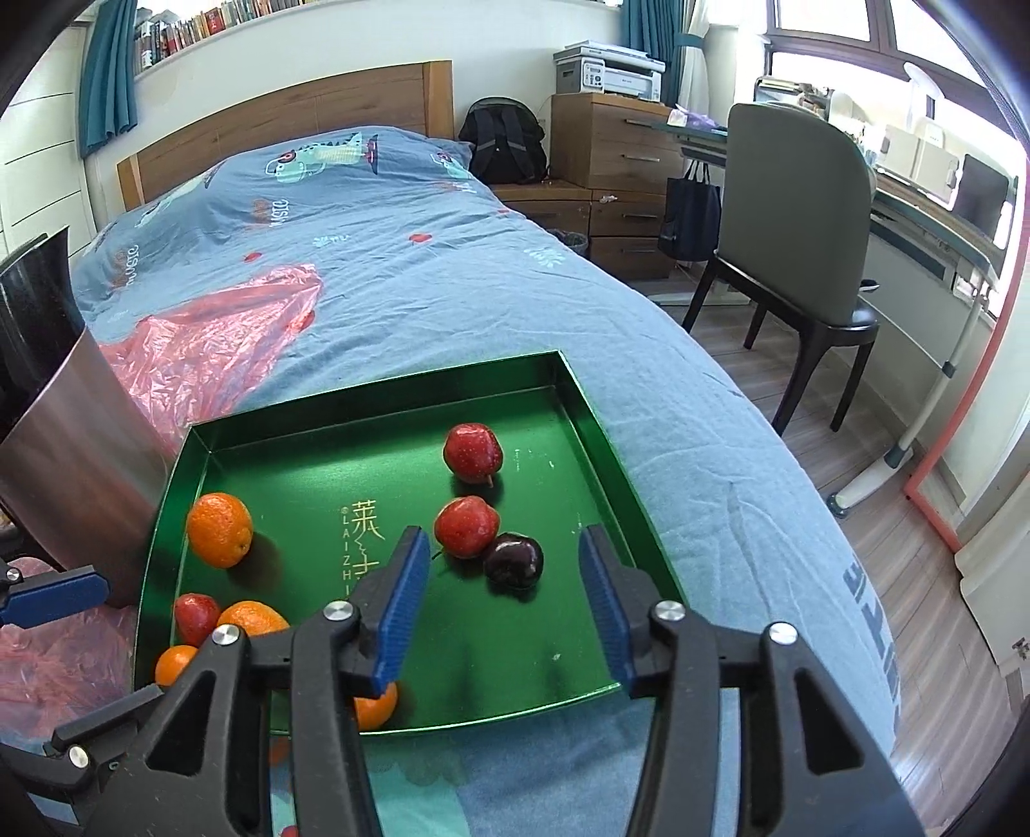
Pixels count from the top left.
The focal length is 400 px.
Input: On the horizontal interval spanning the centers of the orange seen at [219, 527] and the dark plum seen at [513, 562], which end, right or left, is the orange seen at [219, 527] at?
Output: left
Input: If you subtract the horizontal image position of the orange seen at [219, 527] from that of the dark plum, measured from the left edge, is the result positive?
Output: yes
